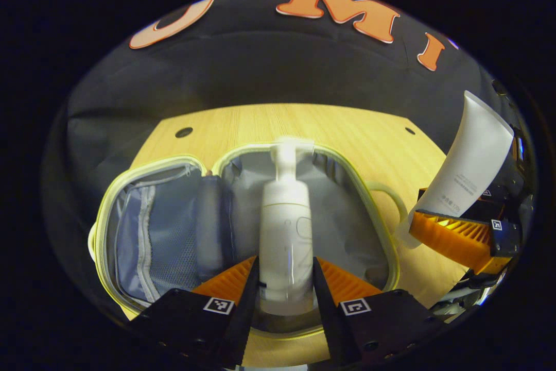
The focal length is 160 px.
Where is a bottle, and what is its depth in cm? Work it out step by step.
Position in the image: (286, 237)
Edge pixels: (260, 226), (311, 226)
Span in the image = 311 - 260 = 51 px
True span ≈ 4.6 cm
Depth = focal length · true span / span in the image = 160 · 4.6 / 51 = 14.4 cm
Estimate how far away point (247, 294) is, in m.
0.083
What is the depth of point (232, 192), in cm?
25.8
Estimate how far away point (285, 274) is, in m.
0.116
